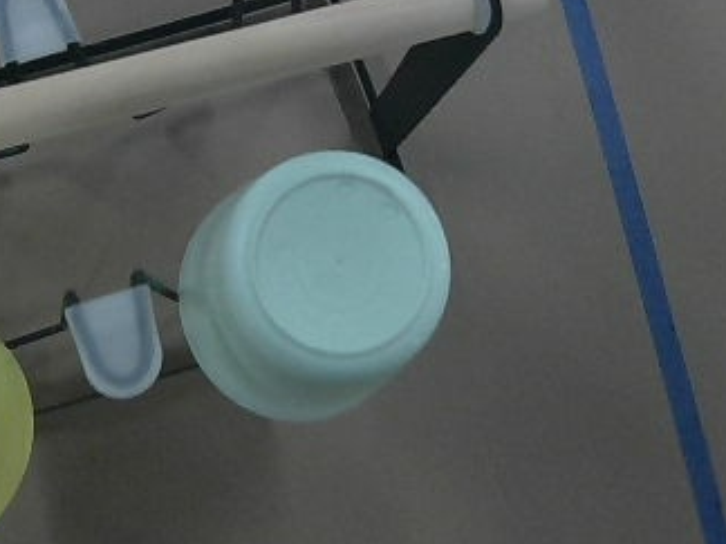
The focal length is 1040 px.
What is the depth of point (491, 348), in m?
0.41
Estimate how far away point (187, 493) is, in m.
0.40
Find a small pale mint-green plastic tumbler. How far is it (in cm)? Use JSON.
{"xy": [317, 272], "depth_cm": 25.7}
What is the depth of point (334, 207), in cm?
26.1
